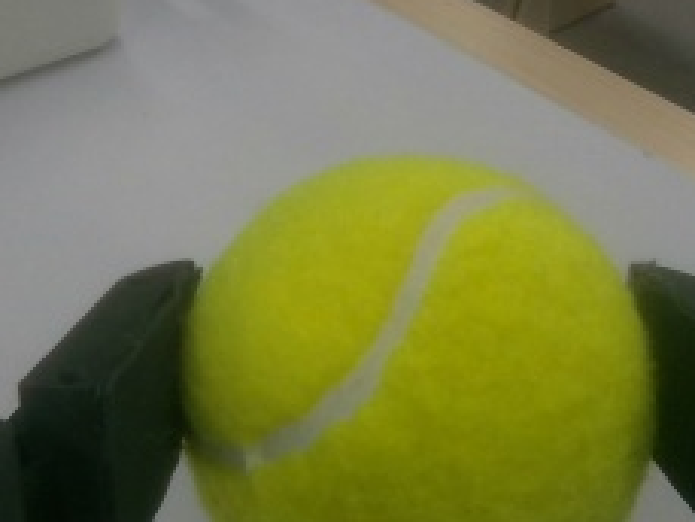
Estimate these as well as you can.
I'd like the distance from the camera to the spot at (599, 444). Measure in m. A rough figure will do. Answer in JSON. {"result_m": 0.06}
What's the z-distance of the spot at (353, 244) from the camera? Measure in m. A rough figure will do. Answer in JSON. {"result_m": 0.06}
Does the gap between the lens and the spot at (301, 98) exceed 0.17m? Answer in JSON. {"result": true}
Of the spot at (411, 241) and the spot at (438, 4), which has the smaller depth? Answer in JSON. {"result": "spot at (411, 241)"}
Does the spot at (660, 31) fall at a range of less than 1m from the camera? Answer in JSON. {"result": false}
Compute the depth of the spot at (320, 323) in camera coordinates. Measure in m. A rough figure will do. Answer in JSON. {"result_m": 0.06}
